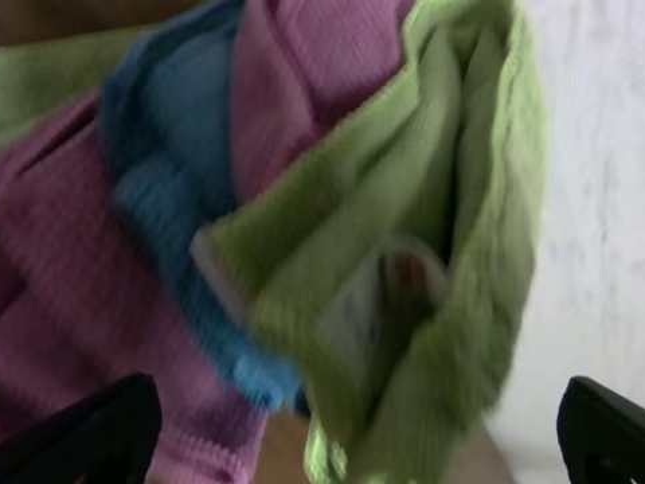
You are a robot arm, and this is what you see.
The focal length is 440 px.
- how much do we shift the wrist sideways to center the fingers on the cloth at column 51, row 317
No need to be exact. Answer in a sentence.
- Lining my fingers up with the cloth at column 51, row 317 takes a sideways move of 7 centimetres to the left.
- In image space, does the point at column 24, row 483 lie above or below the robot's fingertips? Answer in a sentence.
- In the picture, the point at column 24, row 483 is below the robot's fingertips.
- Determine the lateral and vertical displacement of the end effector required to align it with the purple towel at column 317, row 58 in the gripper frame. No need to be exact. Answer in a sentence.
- Before approaching the purple towel at column 317, row 58, the arm must first move 1 centimetre to the left and 7 centimetres up.
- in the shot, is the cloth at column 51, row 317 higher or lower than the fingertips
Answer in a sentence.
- The cloth at column 51, row 317 is higher in the shot.
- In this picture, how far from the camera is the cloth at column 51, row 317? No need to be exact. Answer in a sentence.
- The distance between the lens and the cloth at column 51, row 317 is 10 centimetres.
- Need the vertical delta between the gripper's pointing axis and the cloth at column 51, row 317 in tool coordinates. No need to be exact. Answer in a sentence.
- In the gripper frame, the vertical correction needed to align with the cloth at column 51, row 317 is 1 centimetre up.
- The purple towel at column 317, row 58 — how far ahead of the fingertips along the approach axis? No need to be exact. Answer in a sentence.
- Ignoring sideways offset, the purple towel at column 317, row 58 is ahead of the fingertips along the approach axis by 4 centimetres.
